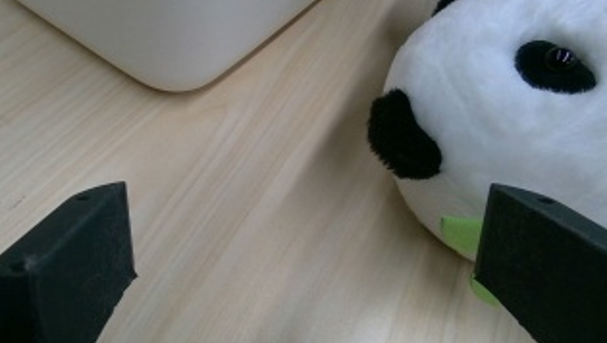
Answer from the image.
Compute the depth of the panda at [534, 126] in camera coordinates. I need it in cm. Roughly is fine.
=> 15 cm, roughly.
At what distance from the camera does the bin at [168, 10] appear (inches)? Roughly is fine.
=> Roughly 7 in from the viewpoint.
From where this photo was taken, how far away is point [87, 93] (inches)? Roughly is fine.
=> Roughly 9 in from the viewpoint.
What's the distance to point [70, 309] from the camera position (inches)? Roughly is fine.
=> It's about 3 in away.
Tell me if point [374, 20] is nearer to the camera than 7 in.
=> no
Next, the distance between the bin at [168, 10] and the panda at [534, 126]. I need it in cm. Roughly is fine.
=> Estimated: 16 cm.
